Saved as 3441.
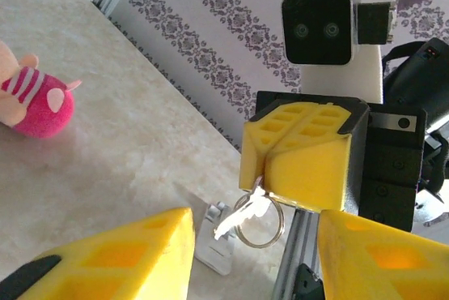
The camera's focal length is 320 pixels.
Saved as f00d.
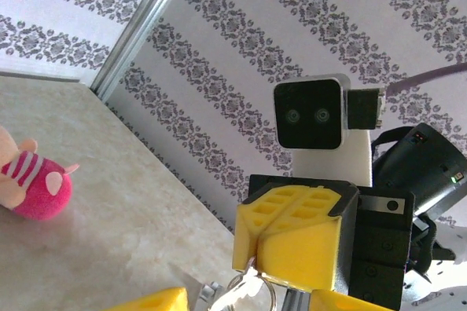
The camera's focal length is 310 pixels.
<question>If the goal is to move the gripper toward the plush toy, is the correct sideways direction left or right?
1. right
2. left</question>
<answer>2</answer>
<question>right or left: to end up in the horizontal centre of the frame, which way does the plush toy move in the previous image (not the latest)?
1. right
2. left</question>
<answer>1</answer>
